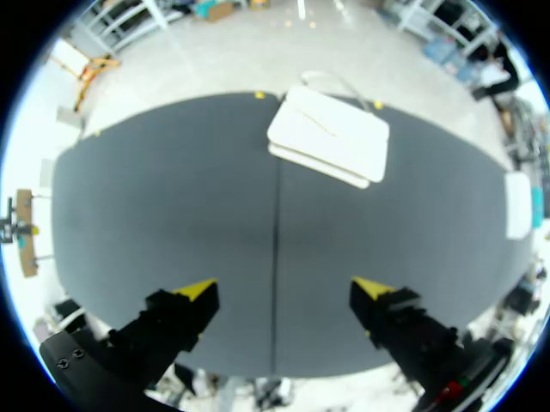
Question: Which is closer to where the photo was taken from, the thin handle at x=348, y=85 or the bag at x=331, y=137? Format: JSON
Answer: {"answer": "bag"}

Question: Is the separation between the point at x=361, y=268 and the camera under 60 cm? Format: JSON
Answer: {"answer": true}

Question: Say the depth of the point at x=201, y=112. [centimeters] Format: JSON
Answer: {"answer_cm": 32.5}

